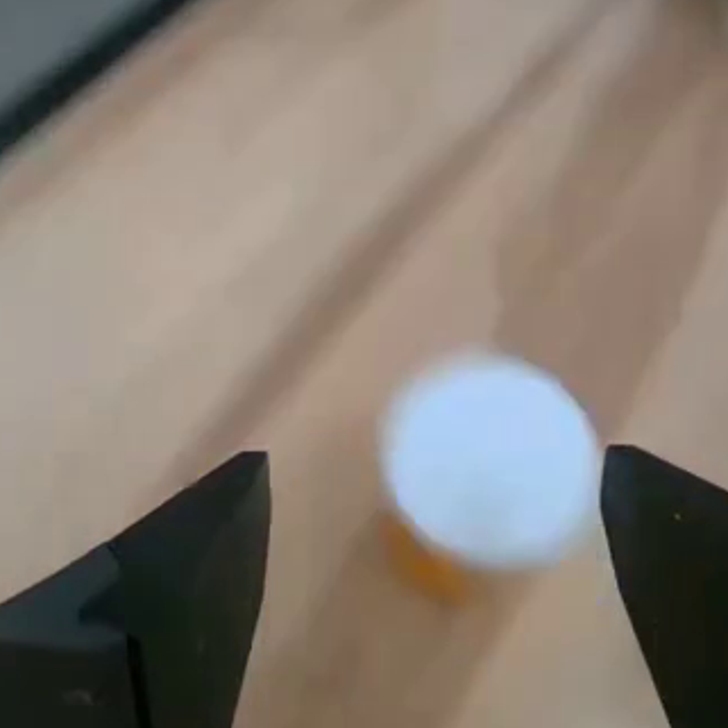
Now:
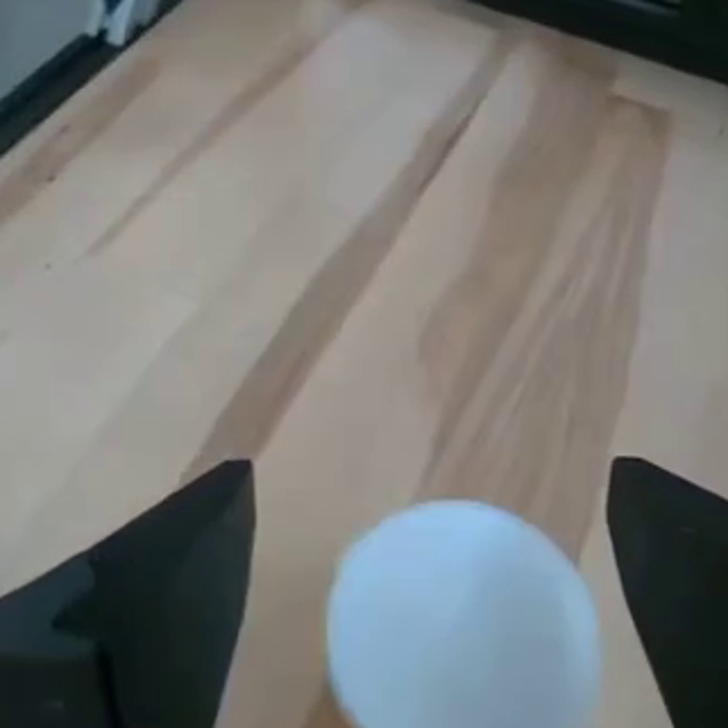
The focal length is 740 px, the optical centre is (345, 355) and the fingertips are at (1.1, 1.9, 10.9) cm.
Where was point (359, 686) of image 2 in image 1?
[404, 493]
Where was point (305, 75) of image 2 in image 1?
out of view
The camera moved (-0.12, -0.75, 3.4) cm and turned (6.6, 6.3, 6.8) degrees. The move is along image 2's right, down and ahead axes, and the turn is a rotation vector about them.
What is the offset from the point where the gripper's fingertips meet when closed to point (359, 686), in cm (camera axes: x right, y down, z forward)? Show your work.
In image 1: (404, 493)
Lens distortion: small
Corrected for the turn = (404, 493) rotated by (-6.6, -6.3, -6.8) degrees = (345, 579)
Shift in y = 579 - 686 = -107 px
Pixels from centre = 579 - 355 = 224 px
Depth = (focal length * move down - pixels from centre * move ahead) / shift = (740 * (-0.75) - 224 * 3.4) / (-107) = (-555 - 761.6) / (-107) = -1316.6 / (-107) = 12.3 cm
Right of the camera = (x - centre x) * depth / focal length = (359 - 345) * 12.3 / 740 = 0.2 cm
Down from the camera = (y - centre y) * depth / focal length = (686 - 355) * 12.3 / 740 = 5.5 cm
Offset = (right, down, depth) - fingertips = (0.2, 5.5, 12.3) - (1.1, 1.9, 10.9) = (-0.9, 3.6, 1.4) cm
Is that point where the fingertips would close? no
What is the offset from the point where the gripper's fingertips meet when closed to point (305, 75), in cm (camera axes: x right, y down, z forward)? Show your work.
In image 1: out of view, so can't triangulate
Depth: about 30.2 cm
Right of the camera = (x - centre x) * depth / focal length = (305 - 345) * 30.2 / 740 = -1.6 cm
Down from the camera = (y - centre y) * depth / focal length = (75 - 355) * 30.2 / 740 = -11.4 cm
Offset = (right, down, depth) - fingertips = (-1.6, -11.4, 30.2) - (1.1, 1.9, 10.9) = (-2.7, -13.3, 19.3) cm
Is that point where the fingertips would close? no
